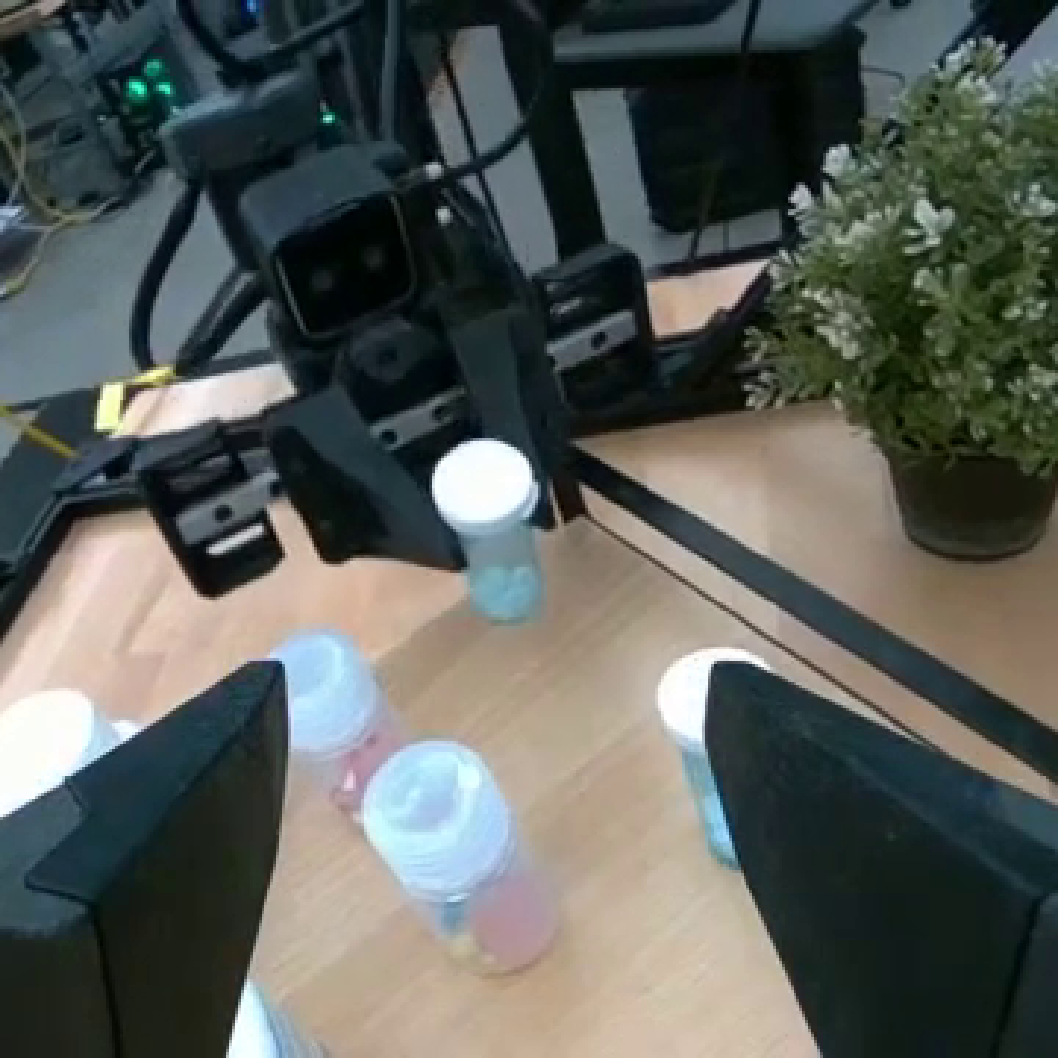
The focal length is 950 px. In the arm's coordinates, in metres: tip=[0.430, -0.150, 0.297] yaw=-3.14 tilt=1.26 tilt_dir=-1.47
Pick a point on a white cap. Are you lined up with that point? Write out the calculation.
White cap: pixel (483, 477)
Going straight down, the gripper lands: below the picture
Offset right in the picture ≈ -0.013 m
Offset up in the picture ≈ 0.137 m
Picture right, in the arm's axes = (cos(yaw), sin(yaw)) = (cos(-3.14), sin(-3.14)) = (-1.000, -0.002)
Picture up, in the arm's axes = (-sin(yaw), cos(yaw)) = (0.002, -1.000)
Move = offset right × picture right + offset up × picture up = -0.013 × (-1.000, -0.002) + 0.137 × (0.002, -1.000) = (0.013, -0.137) m
Goal = tip + move = (0.430, -0.150) + (0.013, -0.137) = (0.443, -0.287) m
Length of the move = √(0.013² + (-0.137)²) = 0.138 m
Lined up (within 0.02 m)? 0.138 ≥ 0.02, so no
